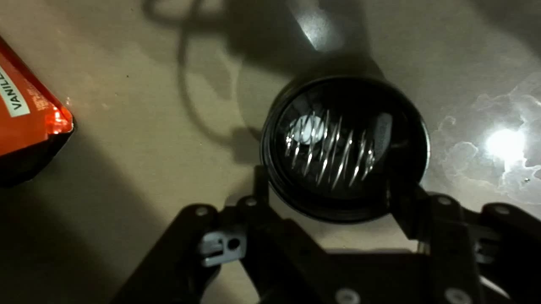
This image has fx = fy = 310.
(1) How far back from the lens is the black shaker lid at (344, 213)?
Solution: Approximately 199 millimeters.
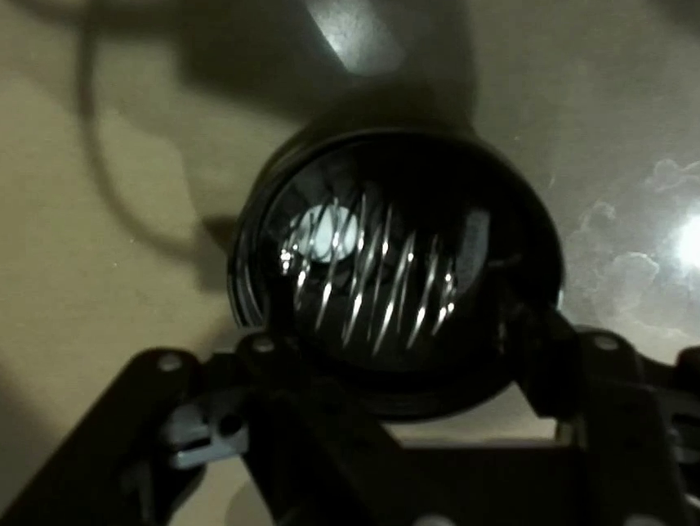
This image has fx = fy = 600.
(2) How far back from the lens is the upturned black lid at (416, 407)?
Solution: Approximately 192 millimeters.
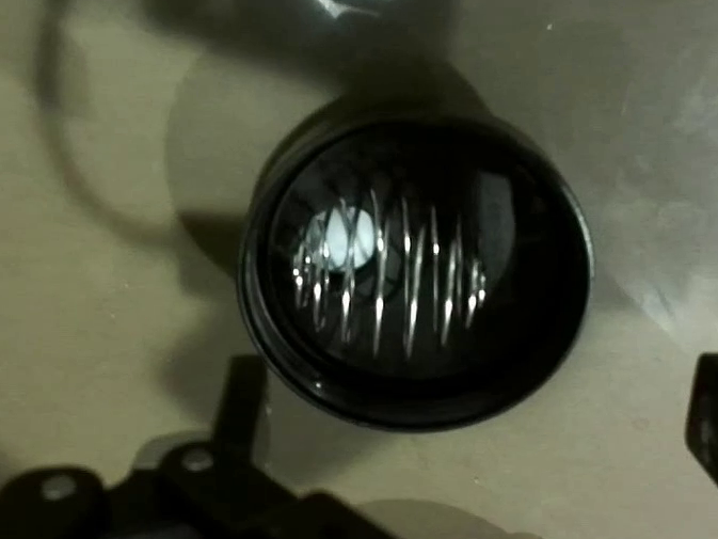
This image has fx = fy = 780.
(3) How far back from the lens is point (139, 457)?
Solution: Approximately 307 millimeters.
